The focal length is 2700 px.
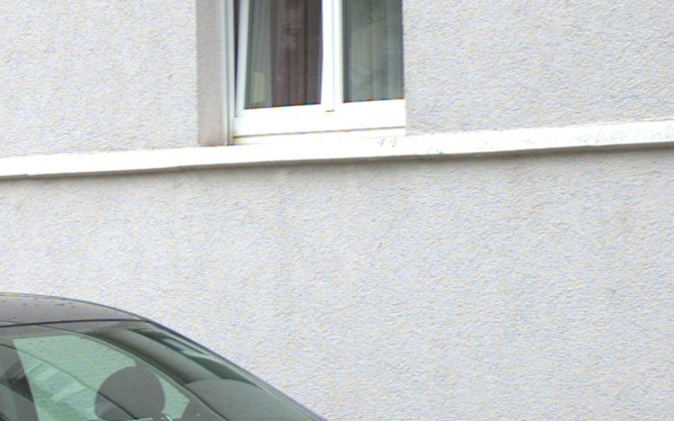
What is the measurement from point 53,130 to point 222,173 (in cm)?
118

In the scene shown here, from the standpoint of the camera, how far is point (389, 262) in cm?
1103

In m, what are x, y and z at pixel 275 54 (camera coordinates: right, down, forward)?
(-0.28, -0.69, 12.05)

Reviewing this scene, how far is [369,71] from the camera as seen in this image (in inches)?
457

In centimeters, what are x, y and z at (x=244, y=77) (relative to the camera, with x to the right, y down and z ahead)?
(-40, -58, 1181)

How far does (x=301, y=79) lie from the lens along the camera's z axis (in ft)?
39.8

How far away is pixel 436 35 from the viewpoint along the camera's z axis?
10.8 meters

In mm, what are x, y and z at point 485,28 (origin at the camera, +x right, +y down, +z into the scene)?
(585, -708, 10651)

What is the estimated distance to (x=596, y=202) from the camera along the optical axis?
404 inches

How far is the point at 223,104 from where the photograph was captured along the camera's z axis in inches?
463

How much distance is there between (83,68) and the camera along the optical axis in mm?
12274

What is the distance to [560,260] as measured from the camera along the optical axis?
410 inches

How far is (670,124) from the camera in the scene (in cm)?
1000
